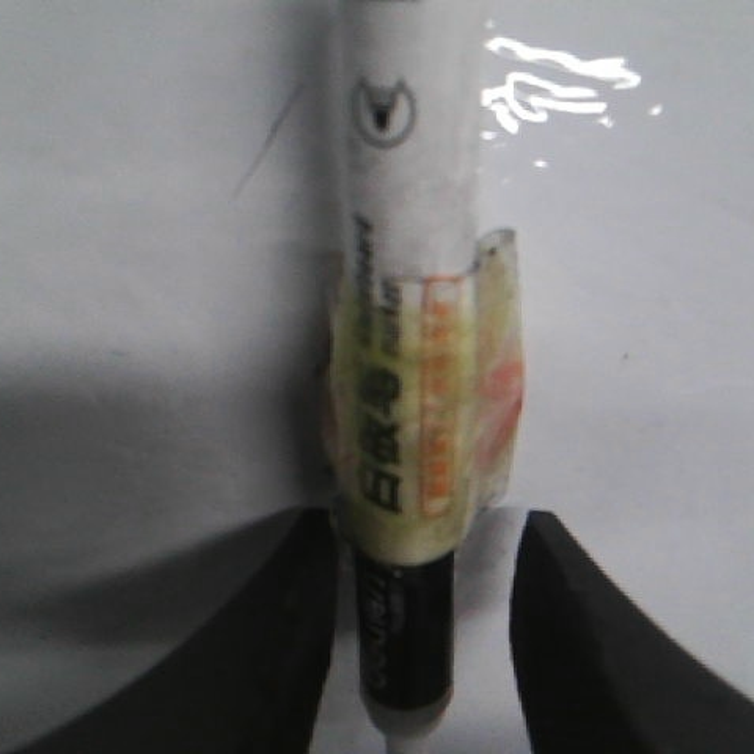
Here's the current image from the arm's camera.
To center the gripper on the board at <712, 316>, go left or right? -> right
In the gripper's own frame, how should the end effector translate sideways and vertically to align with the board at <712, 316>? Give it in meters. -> 0.045 to the right; 0.033 up
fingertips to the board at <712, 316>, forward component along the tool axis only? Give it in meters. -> 0.018
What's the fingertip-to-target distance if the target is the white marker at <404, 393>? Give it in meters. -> 0.039
